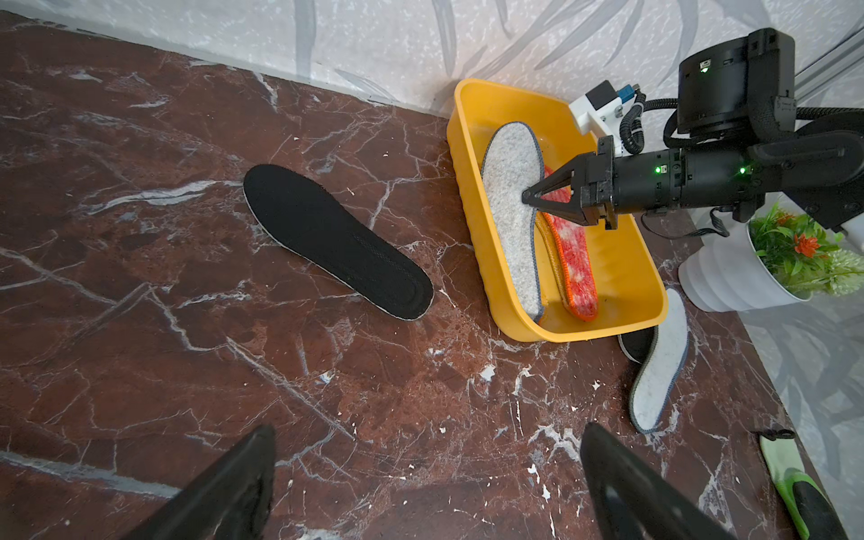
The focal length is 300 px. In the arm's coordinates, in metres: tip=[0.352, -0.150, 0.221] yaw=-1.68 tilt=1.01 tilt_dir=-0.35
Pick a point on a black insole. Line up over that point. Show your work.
Black insole: pixel (336, 241)
Spot straight below the gripper: (346, 441)
Gap right in the image ≈ -0.036 m
Gap up in the image ≈ 0.178 m
Image right, in the arm's axes = (cos(yaw), sin(yaw)) = (cos(-1.68), sin(-1.68)) = (-0.109, -0.994)
Image up, in the arm's axes = (-sin(yaw), cos(yaw)) = (0.994, -0.109)
Move = gap right × image right + gap up × image up = -0.036 × (-0.109, -0.994) + 0.178 × (0.994, -0.109) = (0.181, 0.016) m
Goal = tip + move = (0.352, -0.150) + (0.181, 0.016) = (0.533, -0.134) m
Length of the move = √(0.181² + 0.016²) = 0.182 m
Lined up to begin with (within 0.02 m)? 0.182 ≥ 0.02, so no
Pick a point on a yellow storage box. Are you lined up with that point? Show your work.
Yellow storage box: pixel (617, 271)
Spot straight below the gripper: (346, 441)
Gap right in the image ≈ 0.359 m
Gap up in the image ≈ 0.206 m
Image right, in the arm's axes = (cos(yaw), sin(yaw)) = (cos(-1.68), sin(-1.68)) = (-0.109, -0.994)
Image up, in the arm's axes = (-sin(yaw), cos(yaw)) = (0.994, -0.109)
Move = gap right × image right + gap up × image up = 0.359 × (-0.109, -0.994) + 0.206 × (0.994, -0.109) = (0.166, -0.379) m
Goal = tip + move = (0.352, -0.150) + (0.166, -0.379) = (0.518, -0.529) m
Length of the move = √(0.166² + (-0.379)²) = 0.414 m
Lined up (within 0.02 m)? 0.414 ≥ 0.02, so no
